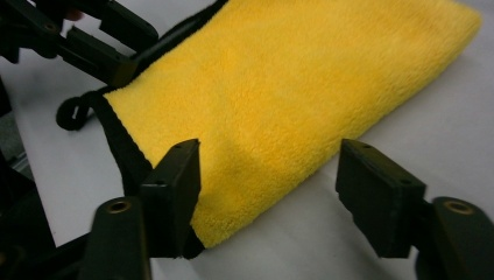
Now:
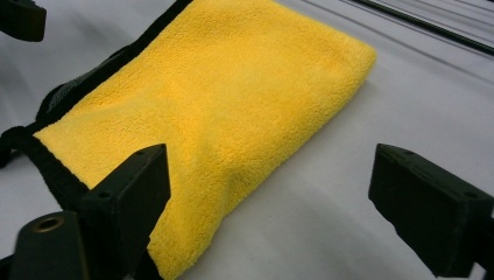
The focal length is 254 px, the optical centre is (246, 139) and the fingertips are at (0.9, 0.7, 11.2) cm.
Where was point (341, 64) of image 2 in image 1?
[428, 34]
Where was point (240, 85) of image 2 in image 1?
[301, 61]
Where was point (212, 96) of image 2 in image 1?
[270, 68]
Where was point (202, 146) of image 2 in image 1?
[256, 123]
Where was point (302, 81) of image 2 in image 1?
[373, 54]
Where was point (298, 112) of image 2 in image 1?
[365, 90]
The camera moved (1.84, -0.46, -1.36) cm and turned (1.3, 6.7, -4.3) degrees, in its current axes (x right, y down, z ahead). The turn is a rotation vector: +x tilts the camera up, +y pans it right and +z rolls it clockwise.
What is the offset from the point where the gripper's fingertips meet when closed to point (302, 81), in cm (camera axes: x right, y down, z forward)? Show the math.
In image 1: (373, 54)
Lens distortion: small
With the camera's turn undone = (373, 54) rotated by (-1.3, -6.7, 4.3) degrees = (342, 73)
Parallax in x = 342 - 302 = 40 px
Pixels from centre = 342 - 246 = 96 px
Depth = (focal length · move right - pixels from centre · move ahead) / parallax = (254 · 1.84 - 96 · (-1.36)) / 40 = (467.36 - (-130.56)) / 40 = 597.92 / 40 = 14.9 cm
Right of the camera = (x - centre x) · depth / focal length = (302 - 246) · 14.9 / 254 = 3.3 cm
Down from the camera = (y - centre y) · depth / focal length = (81 - 139) · 14.9 / 254 = -3.4 cm
From the fingertips = (right, down, depth) - fingertips = (3.3, -3.4, 14.9) - (0.9, 0.7, 11.2) = (2.4, -4.1, 3.7) cm
Is that point where the fingertips would close? no
